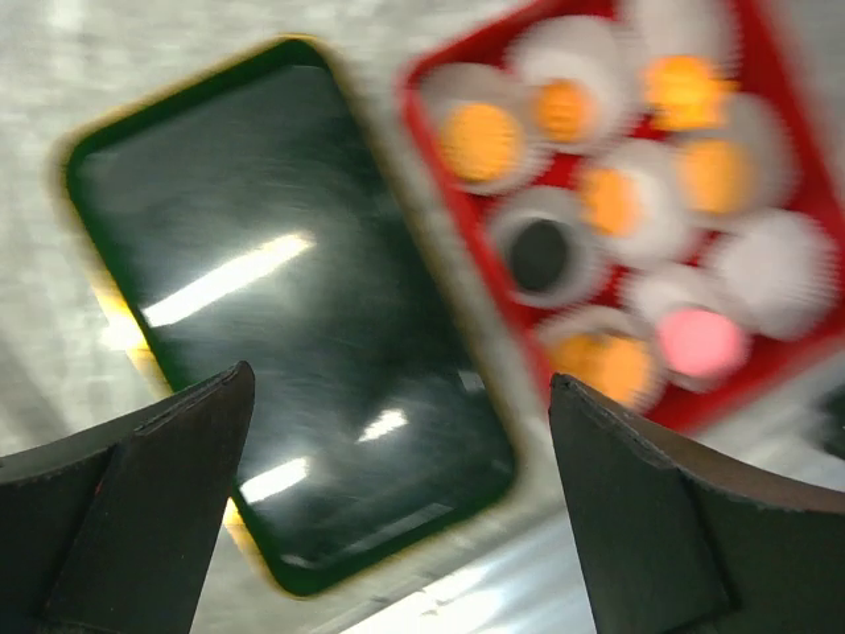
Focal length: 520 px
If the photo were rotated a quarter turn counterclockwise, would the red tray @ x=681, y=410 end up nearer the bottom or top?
top
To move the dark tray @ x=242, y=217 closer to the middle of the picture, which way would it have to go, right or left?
right
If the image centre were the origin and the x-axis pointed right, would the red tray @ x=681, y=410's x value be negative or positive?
positive
